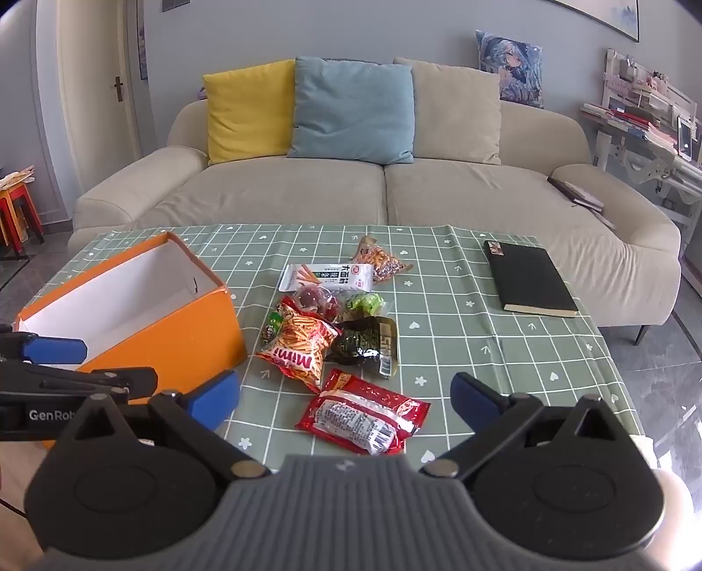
Check if the point at (259, 229) is closer to camera than the point at (316, 440). -> no
Check if the point at (470, 185) is closer to camera than the point at (107, 130). -> yes
Check if the point at (188, 137) is closer to camera than the point at (333, 285). -> no
